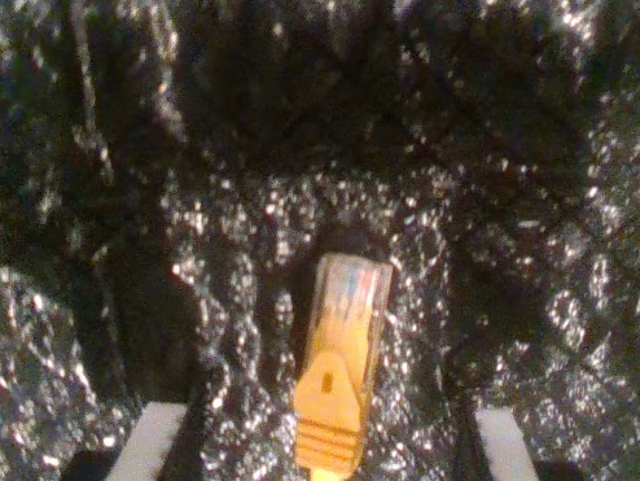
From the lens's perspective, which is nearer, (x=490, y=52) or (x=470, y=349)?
(x=490, y=52)

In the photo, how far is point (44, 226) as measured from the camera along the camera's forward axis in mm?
124

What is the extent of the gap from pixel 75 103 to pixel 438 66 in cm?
5.4

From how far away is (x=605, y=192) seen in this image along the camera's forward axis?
0.130 m

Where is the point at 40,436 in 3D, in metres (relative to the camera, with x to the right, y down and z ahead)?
(-0.050, 0.035, 0.142)

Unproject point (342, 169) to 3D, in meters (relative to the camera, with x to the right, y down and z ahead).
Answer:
(0.004, -0.011, 0.124)

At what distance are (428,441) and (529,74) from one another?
7.2 cm

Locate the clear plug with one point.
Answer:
(350, 294)

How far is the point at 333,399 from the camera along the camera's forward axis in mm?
128

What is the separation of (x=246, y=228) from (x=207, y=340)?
22 mm

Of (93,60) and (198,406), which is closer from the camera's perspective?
(93,60)

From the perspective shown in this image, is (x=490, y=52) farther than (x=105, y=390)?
No

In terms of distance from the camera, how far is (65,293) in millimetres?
130

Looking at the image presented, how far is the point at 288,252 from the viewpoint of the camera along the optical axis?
0.130 metres

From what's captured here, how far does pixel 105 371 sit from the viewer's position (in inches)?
5.40

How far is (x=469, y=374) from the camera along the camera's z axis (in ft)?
0.474

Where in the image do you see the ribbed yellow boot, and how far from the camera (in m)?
[331,419], 0.129 m

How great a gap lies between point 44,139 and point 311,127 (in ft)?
0.129

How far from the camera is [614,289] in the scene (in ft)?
0.455
